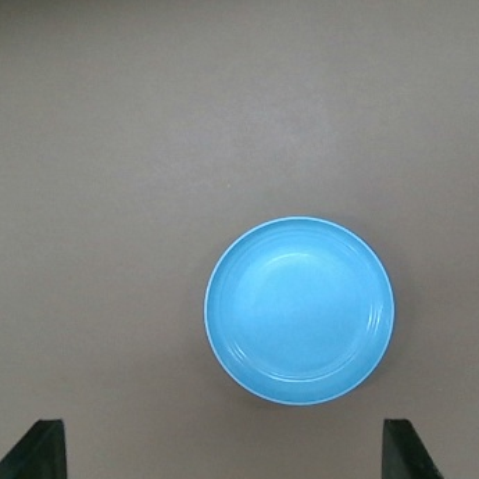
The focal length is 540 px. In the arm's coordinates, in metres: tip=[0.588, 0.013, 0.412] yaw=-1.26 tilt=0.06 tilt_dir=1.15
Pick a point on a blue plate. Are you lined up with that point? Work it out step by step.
Blue plate: pixel (300, 299)
Spot straight below the gripper: (267, 266)
Offset right in the image ≈ 0.035 m
Offset up in the image ≈ -0.035 m
Image right, in the arm's axes = (cos(yaw), sin(yaw)) = (cos(-1.26), sin(-1.26)) = (0.306, -0.952)
Image up, in the arm's axes = (-sin(yaw), cos(yaw)) = (0.952, 0.306)
Move = offset right × image right + offset up × image up = 0.035 × (0.306, -0.952) + (-0.035) × (0.952, 0.306) = (-0.023, -0.044) m
New position = tip + move = (0.588, 0.013) + (-0.023, -0.044) = (0.565, -0.031) m
Distance to move = √((-0.023)² + (-0.044)²) = 0.050 m
Lined up (within 0.02 m)? 0.050 ≥ 0.02, so no
